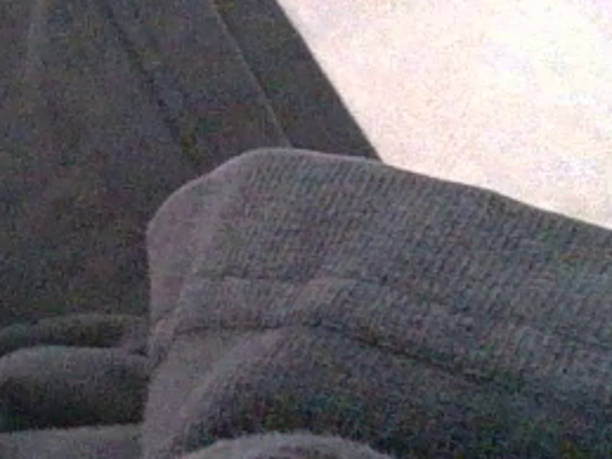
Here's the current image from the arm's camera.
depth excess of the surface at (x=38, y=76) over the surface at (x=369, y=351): 142 millimetres
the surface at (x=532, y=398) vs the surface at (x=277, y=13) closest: the surface at (x=532, y=398)
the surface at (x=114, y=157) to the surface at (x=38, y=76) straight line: 30 millimetres
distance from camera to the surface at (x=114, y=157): 235 millimetres
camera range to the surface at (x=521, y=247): 97 millimetres
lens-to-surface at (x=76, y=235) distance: 236 millimetres
